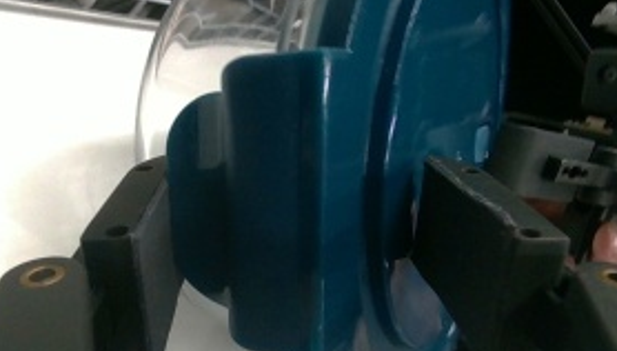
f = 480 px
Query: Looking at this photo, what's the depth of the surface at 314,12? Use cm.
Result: Approximately 9.4cm.
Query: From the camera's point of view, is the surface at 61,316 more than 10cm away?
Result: No.
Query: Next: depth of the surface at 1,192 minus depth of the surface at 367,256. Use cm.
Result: Approximately 21.3cm.
